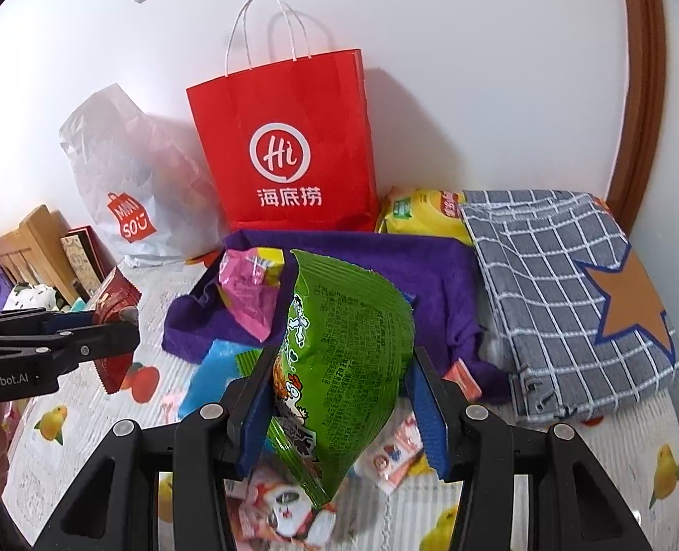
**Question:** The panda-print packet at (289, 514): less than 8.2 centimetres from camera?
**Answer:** no

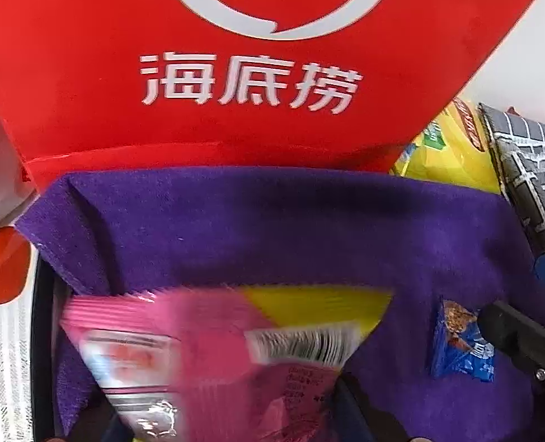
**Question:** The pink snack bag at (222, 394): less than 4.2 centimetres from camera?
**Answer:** no

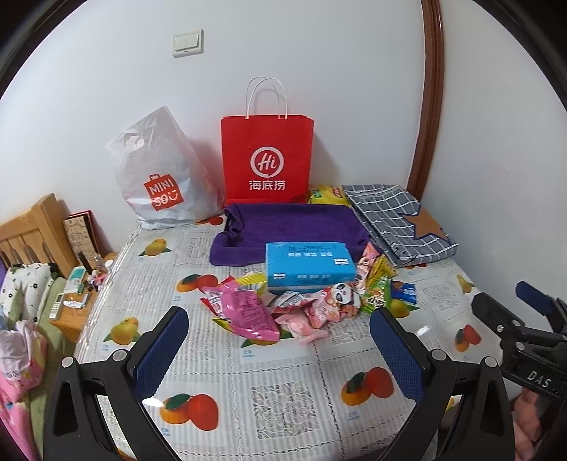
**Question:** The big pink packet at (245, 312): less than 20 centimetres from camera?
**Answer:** no

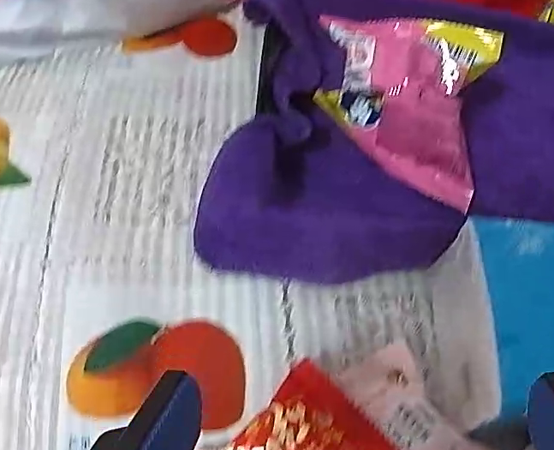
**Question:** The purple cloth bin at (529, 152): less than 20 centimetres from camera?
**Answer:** no

